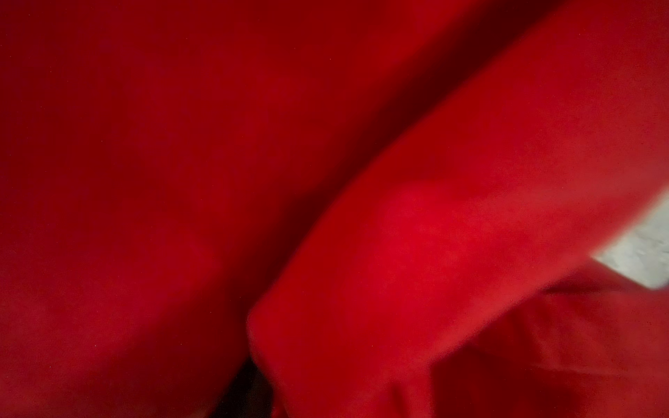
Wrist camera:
Tell me if the spot at pixel (276, 346) is nearer to the camera than 20 cm. True or false? -> true
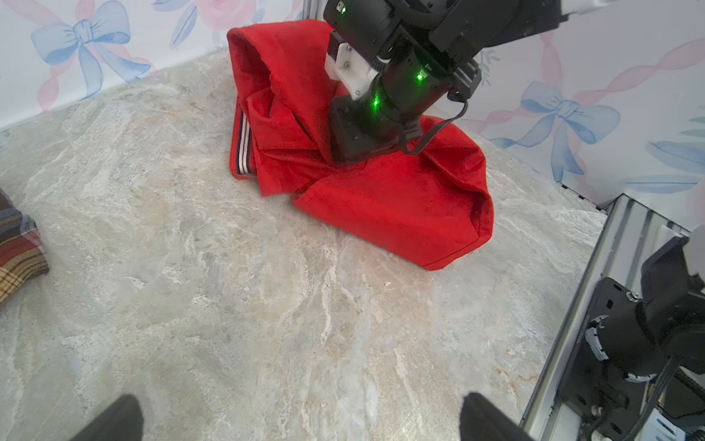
Tell me if the spot at pixel (213, 141) is nearer to the camera than 36 cm. True or false? -> false
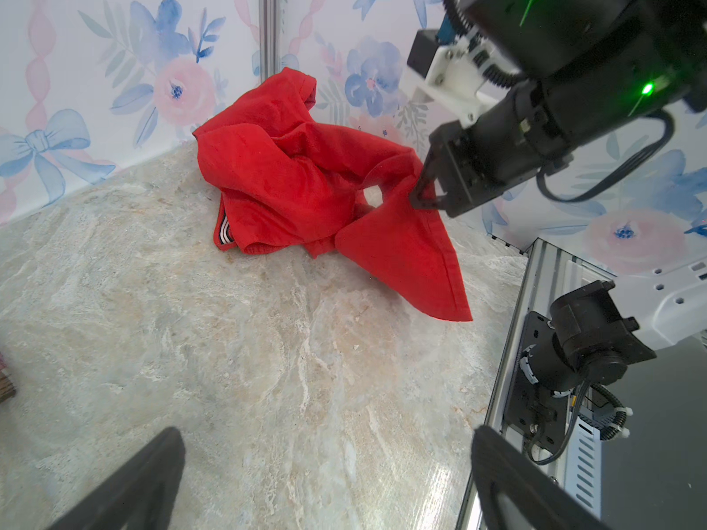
Tell me if the spot at pixel (533, 499) is nearer to the camera than 5.4 cm. True or false? -> false
